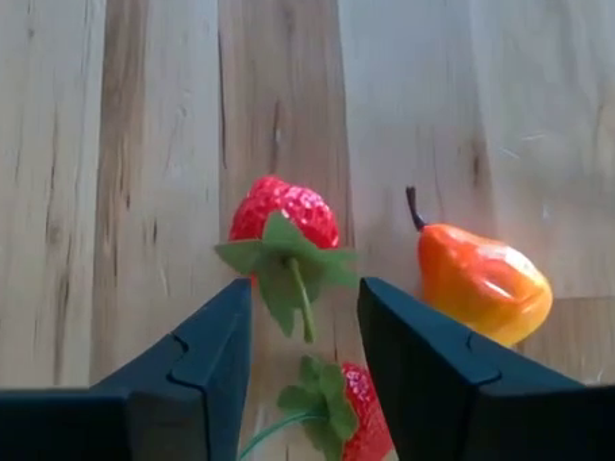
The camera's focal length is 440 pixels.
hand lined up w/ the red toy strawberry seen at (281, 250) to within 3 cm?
Yes
